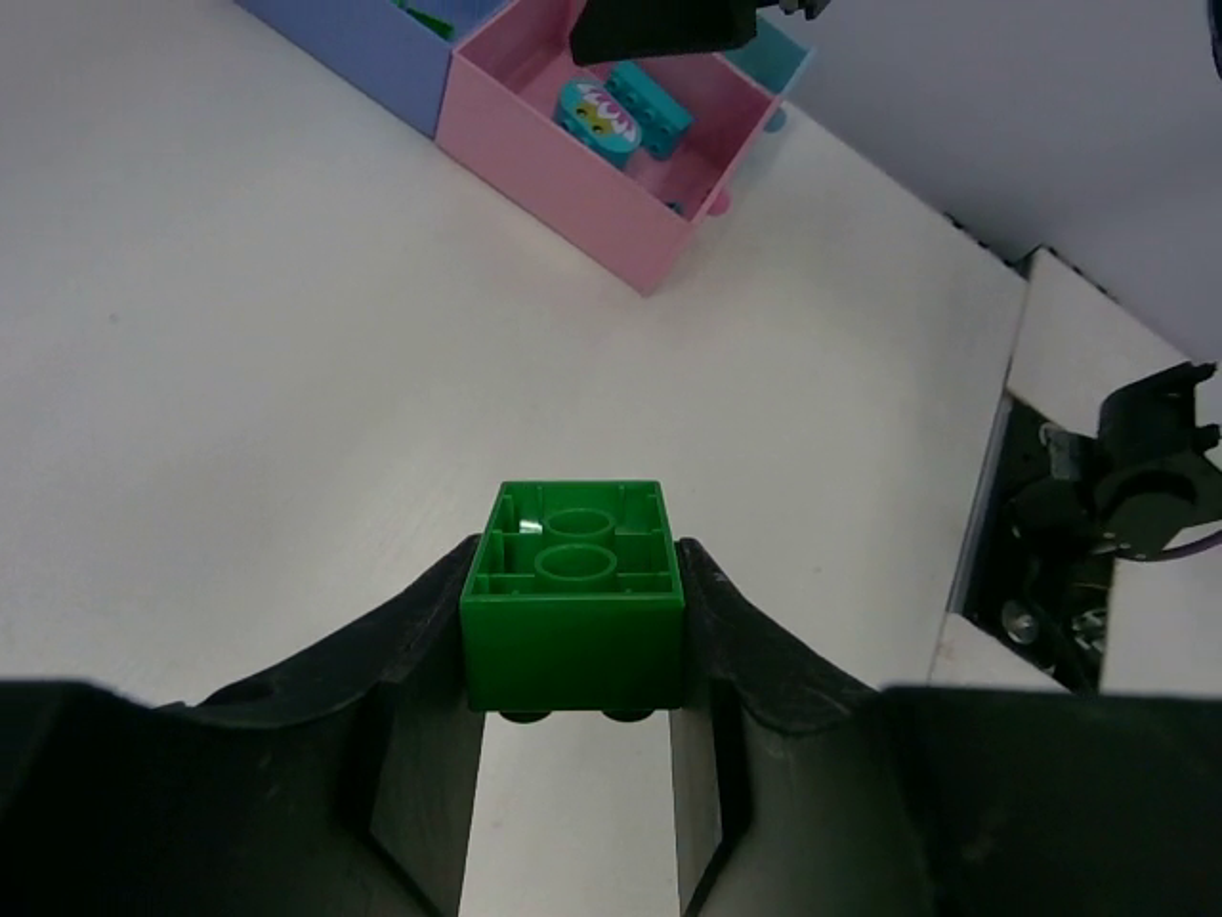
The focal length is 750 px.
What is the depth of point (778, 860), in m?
0.062
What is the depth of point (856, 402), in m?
0.513
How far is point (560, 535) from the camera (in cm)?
12.7
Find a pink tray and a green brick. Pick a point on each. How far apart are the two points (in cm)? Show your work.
Pink tray: pixel (510, 67), depth ≈ 49.3 cm
Green brick: pixel (569, 606), depth ≈ 10.5 cm
Offset in the image plane ≈ 29.2 cm
Depth offset = 49.3 − 10.5 = 38.8 cm
Straight-line distance = √(offset in the image plane² + depth offset²) = √(29.2² + 38.8²) = 48.6 cm
